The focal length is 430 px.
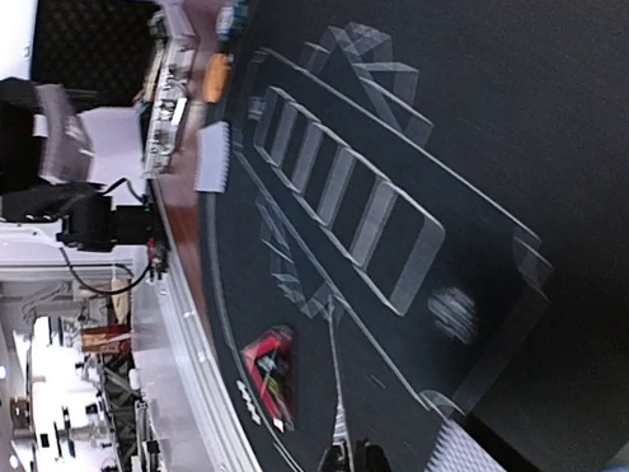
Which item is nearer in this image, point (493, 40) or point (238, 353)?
point (493, 40)

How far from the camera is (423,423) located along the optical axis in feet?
0.543

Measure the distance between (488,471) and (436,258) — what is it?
84mm

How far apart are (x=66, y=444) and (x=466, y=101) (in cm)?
375.9

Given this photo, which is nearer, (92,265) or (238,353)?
(238,353)

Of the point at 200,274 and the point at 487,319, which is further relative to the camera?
the point at 200,274

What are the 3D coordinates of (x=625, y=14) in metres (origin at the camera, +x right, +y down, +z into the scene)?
(0.089, -0.064, 0.090)

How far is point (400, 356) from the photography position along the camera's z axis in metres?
0.179

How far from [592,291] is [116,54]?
746 millimetres

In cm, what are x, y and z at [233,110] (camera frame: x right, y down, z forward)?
(-7.0, -10.6, 35.3)

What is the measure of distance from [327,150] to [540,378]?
0.155 metres

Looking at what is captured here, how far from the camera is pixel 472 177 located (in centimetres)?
14.6

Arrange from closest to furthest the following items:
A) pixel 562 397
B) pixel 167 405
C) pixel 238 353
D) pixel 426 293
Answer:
1. pixel 562 397
2. pixel 426 293
3. pixel 238 353
4. pixel 167 405

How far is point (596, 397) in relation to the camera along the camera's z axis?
0.336 feet

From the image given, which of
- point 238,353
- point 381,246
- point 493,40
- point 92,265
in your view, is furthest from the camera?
point 92,265

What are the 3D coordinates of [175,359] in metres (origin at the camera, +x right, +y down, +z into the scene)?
(-0.188, 0.165, 0.547)

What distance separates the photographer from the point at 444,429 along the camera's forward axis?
155 mm

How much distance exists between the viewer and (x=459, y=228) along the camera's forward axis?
5.94 inches

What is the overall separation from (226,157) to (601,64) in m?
0.307

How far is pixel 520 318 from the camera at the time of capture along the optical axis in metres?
0.128

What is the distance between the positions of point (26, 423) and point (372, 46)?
4280 mm

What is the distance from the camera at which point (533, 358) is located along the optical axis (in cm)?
12.3

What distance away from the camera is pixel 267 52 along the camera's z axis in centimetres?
29.5
